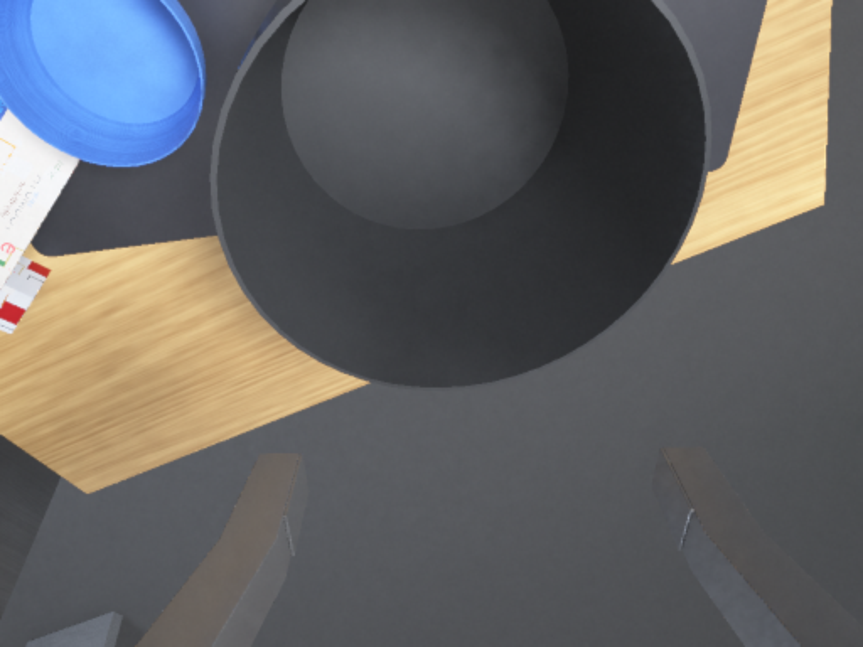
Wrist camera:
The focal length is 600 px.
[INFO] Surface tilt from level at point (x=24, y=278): 90°
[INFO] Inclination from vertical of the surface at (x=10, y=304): 90°
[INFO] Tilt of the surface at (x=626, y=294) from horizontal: 90°
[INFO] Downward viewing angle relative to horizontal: 50°
